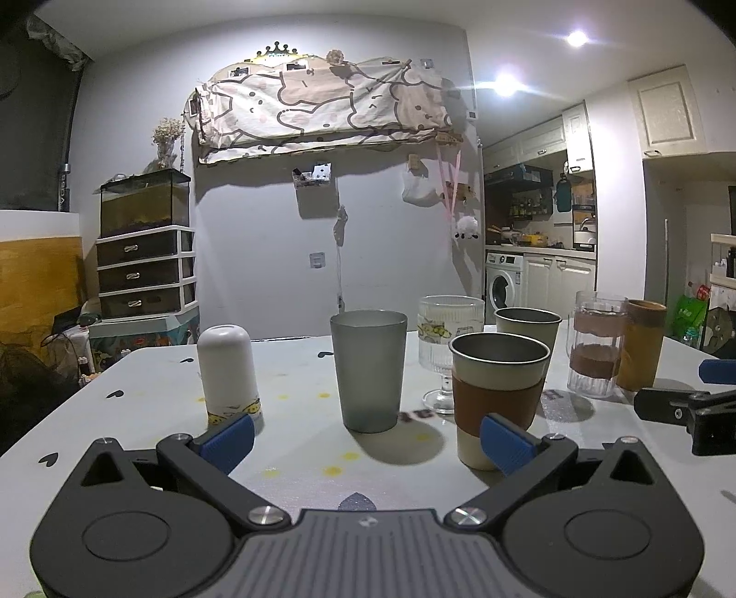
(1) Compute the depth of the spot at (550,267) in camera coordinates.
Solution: The z-distance from the camera to the spot at (550,267) is 233.9 cm.
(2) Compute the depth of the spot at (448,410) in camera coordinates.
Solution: The z-distance from the camera to the spot at (448,410) is 37.1 cm.
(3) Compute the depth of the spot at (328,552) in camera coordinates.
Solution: The z-distance from the camera to the spot at (328,552) is 5.0 cm.
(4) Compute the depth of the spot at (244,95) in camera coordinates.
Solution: The z-distance from the camera to the spot at (244,95) is 101.0 cm.
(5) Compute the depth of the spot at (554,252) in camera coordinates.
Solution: The z-distance from the camera to the spot at (554,252) is 227.7 cm.
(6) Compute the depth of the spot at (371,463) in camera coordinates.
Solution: The z-distance from the camera to the spot at (371,463) is 28.8 cm.
